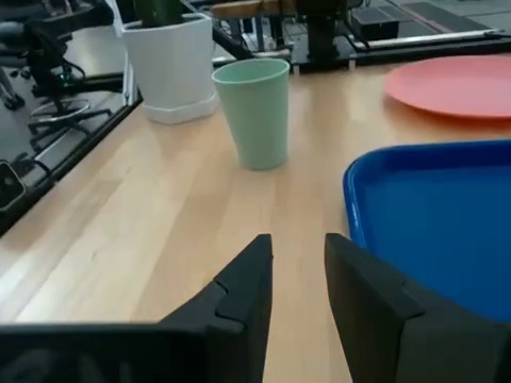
**Question:** Which way is the pale green cup at [254, 126], left or right of the gripper jaws?
**Answer:** left

**Question:** In which direction and by how much should the end effector translate sideways to align with the tray at [481, 214] in mm? Digits only. Count left as positive.
**Answer:** -167

**Question:** Estimate how far from the lens the tray at [481, 214] is. I need it in mm. Digits only.
**Answer:** 290

**Question:** What's the remaining forward stroke to the pale green cup at [254, 126] in mm? Digits only.
**Answer:** 261

